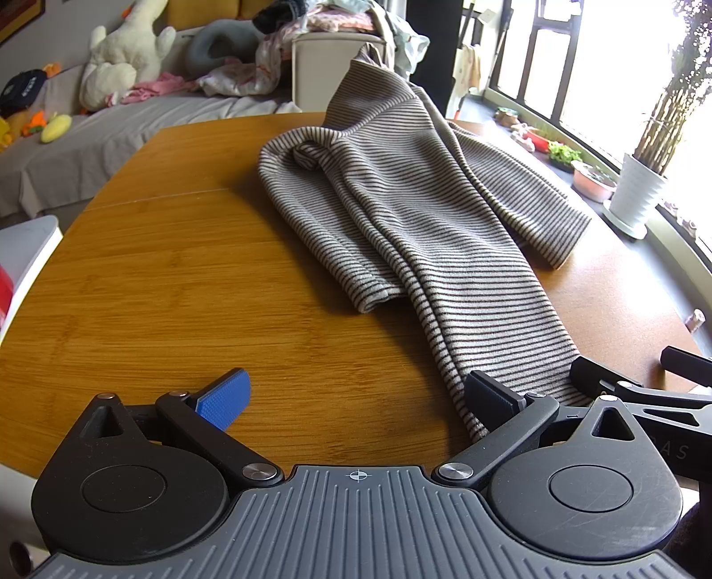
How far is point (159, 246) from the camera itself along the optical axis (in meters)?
0.23

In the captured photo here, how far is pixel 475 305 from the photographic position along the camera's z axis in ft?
0.60

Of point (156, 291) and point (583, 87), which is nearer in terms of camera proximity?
point (156, 291)

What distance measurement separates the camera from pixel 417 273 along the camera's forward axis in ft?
0.61

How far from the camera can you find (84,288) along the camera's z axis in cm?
19.0

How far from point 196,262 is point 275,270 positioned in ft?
0.20

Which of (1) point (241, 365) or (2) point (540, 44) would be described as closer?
(1) point (241, 365)

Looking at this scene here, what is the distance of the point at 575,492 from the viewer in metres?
0.05

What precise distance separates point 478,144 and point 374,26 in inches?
27.56

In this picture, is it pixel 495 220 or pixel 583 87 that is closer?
pixel 495 220

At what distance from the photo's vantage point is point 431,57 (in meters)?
1.09

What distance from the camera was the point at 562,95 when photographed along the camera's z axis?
6.901 feet

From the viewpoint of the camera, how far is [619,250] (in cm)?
27.5

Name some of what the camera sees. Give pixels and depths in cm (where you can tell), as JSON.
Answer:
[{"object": "wooden table", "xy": [177, 276], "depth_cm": 20.5}, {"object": "sofa", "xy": [89, 133]}]

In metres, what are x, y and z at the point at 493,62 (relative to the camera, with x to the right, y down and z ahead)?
(1.639, -2.793, 3.030)

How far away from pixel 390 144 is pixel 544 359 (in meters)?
0.23

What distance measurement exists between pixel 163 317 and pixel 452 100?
1.81m

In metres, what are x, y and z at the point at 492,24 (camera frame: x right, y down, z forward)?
(1.582, -3.157, 2.686)
